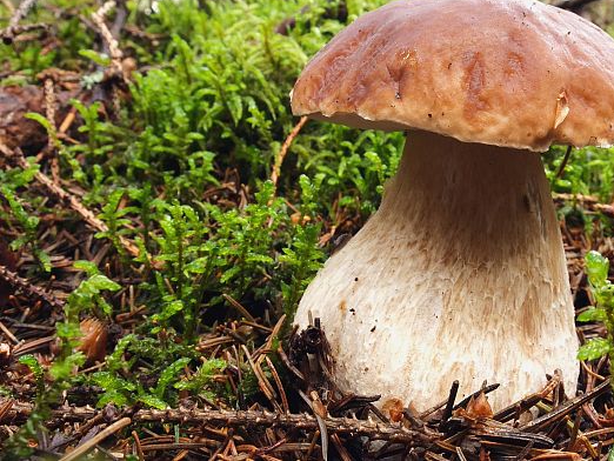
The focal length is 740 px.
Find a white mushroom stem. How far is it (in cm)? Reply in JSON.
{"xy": [451, 280], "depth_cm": 23.8}
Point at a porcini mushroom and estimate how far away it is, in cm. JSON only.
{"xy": [465, 189], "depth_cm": 24.4}
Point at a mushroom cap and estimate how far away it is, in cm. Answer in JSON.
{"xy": [482, 73], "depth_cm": 20.2}
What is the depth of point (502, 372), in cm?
22.9
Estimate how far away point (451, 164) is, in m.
0.246
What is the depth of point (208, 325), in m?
0.272
